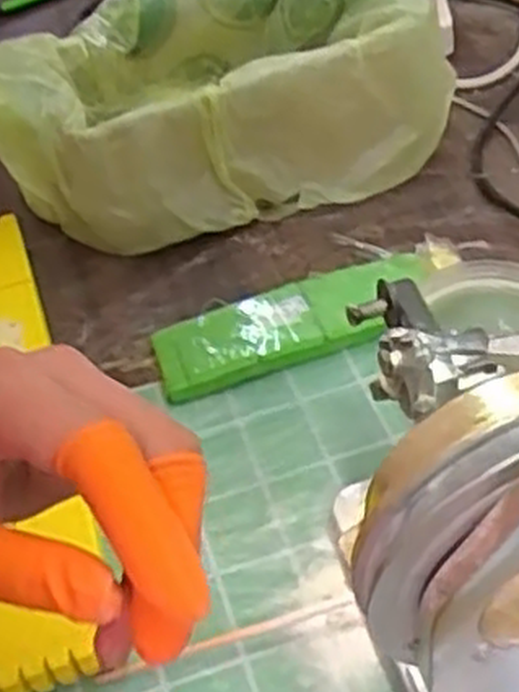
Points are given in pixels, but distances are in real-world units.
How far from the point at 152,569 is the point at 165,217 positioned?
42.7 centimetres

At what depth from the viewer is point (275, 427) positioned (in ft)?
1.808

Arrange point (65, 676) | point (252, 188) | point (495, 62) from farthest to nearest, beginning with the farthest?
point (495, 62)
point (252, 188)
point (65, 676)

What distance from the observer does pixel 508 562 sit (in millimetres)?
266

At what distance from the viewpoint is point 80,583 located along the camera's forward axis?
258mm

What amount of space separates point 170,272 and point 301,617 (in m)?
0.296

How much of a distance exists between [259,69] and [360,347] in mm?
204

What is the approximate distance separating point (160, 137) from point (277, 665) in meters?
0.350

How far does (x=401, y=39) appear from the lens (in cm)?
64.5

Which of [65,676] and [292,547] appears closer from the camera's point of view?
[65,676]

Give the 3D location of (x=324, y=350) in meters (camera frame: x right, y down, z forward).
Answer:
(0.040, 0.003, 0.580)

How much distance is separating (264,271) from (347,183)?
0.098 metres

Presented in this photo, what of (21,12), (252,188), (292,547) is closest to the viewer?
(292,547)

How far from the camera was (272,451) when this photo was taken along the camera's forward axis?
21.21 inches

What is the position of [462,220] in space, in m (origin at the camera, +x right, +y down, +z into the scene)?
(0.145, -0.089, 0.670)

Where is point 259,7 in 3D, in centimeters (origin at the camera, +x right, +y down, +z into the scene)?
(0.0, -25.8, 73.2)

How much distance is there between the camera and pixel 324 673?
43.9cm

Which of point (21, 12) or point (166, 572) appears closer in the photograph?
point (166, 572)

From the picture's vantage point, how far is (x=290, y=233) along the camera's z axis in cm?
67.6

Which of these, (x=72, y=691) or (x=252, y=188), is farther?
(x=252, y=188)

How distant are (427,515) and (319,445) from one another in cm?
26.7

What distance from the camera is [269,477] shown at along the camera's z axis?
52.5cm

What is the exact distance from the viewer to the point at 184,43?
719 mm
